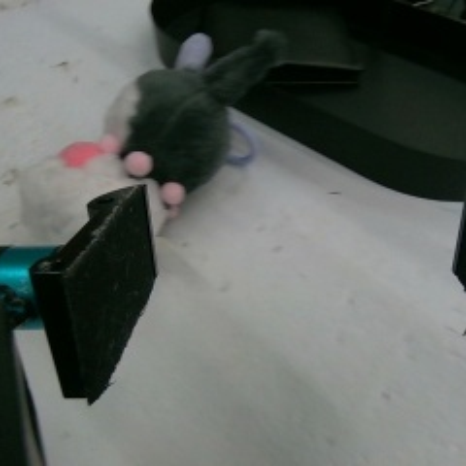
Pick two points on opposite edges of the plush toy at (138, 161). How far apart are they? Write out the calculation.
Actual size ≈ 13.3 cm
Edge pixels: (41, 238), (283, 49)
Size in pixels = sqrt((283 - 41)^2 + (238 - 49)^2) = 307 px
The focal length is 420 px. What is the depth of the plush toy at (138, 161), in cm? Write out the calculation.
Depth = focal length * actual size / size in pixels = 420 * 13.3 / 307 = 18.2 cm
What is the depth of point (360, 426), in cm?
15.5
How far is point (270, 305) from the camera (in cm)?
18.5
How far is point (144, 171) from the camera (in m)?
0.171
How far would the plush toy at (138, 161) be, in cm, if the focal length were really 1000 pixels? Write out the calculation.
Depth = focal length * actual size / size in pixels = 1000 * 13.3 / 307 = 43.3 cm
